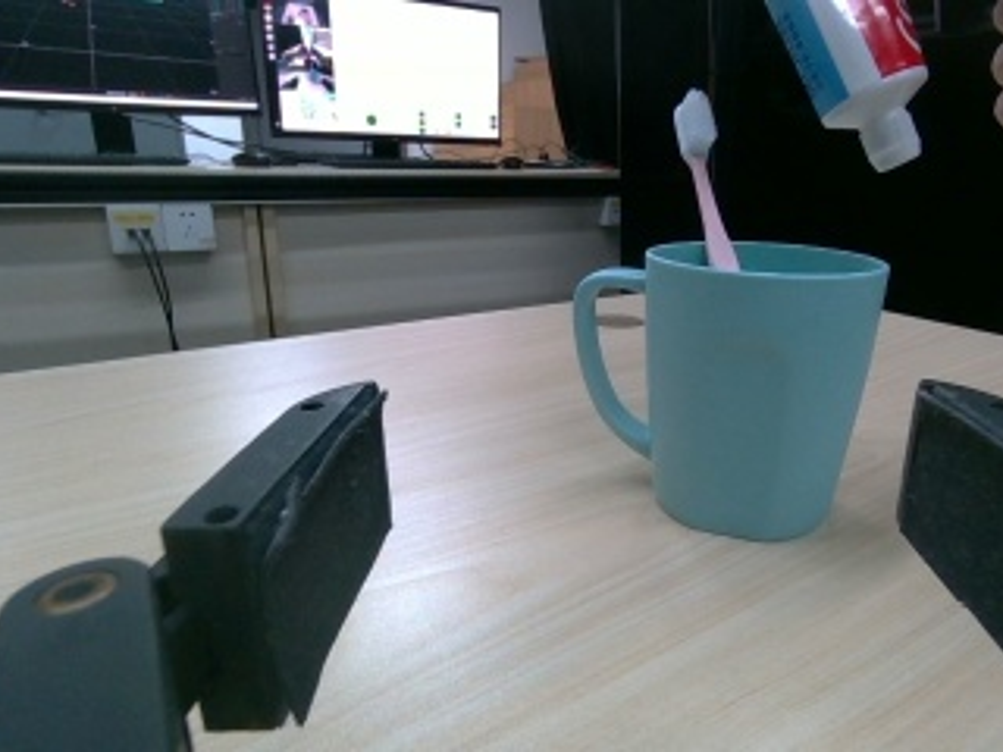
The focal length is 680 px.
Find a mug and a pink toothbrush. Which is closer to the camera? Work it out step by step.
Mug: at (750, 383), depth ≈ 22.9 cm
Pink toothbrush: at (703, 180), depth ≈ 29.6 cm
Compare the depths: 22.9 < 29.6
Closer to the camera: mug
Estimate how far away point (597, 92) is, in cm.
195.8
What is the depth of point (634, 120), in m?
1.422
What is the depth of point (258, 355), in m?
0.455
